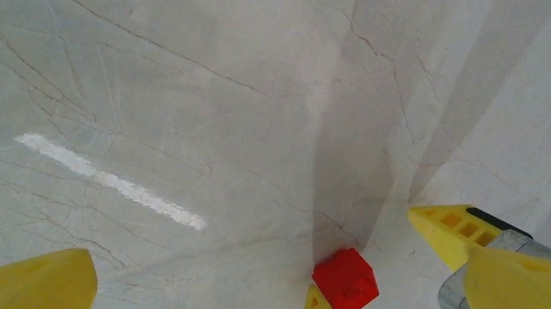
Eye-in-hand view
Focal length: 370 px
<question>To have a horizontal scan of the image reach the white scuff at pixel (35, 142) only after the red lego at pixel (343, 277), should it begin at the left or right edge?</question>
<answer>right</answer>
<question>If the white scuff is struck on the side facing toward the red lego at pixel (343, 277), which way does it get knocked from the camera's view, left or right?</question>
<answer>left</answer>
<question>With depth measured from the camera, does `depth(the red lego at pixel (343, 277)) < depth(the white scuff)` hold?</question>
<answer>no</answer>
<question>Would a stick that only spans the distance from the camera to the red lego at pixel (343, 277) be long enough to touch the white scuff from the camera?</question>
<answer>yes</answer>
